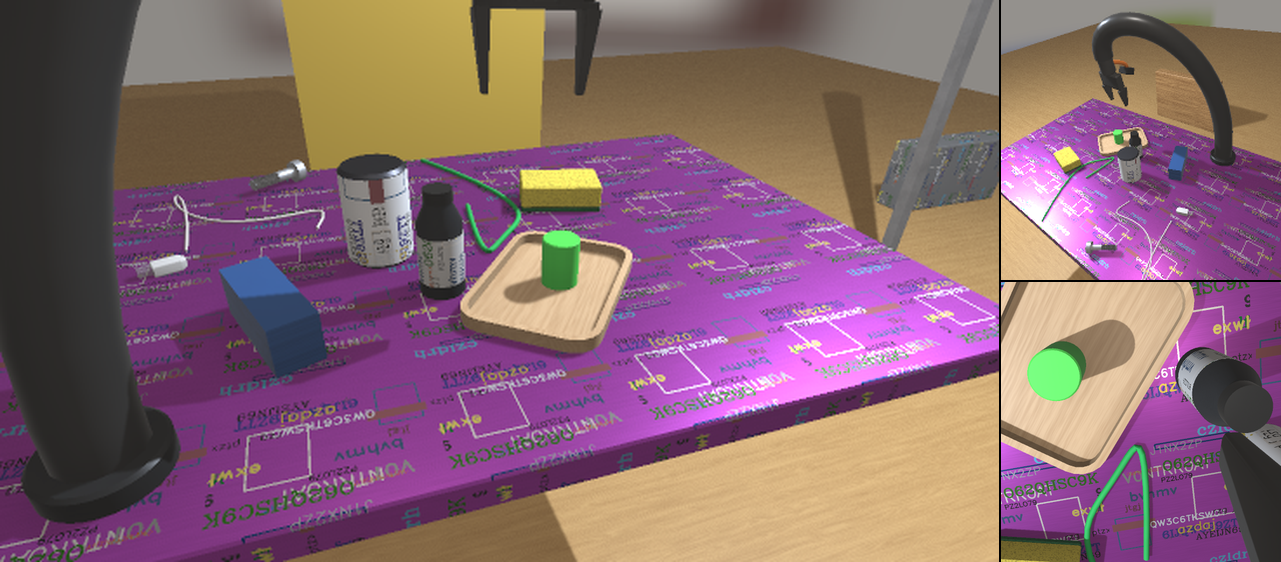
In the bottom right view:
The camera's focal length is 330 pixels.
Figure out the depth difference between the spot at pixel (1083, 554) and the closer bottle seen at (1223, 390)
Around 154 millimetres
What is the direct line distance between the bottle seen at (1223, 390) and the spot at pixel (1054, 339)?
Around 154 millimetres
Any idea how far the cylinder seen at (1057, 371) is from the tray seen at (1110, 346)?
Around 66 millimetres
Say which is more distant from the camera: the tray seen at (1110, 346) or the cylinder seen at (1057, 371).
The tray
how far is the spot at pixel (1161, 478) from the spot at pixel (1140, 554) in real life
Around 97 millimetres
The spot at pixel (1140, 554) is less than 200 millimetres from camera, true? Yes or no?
No
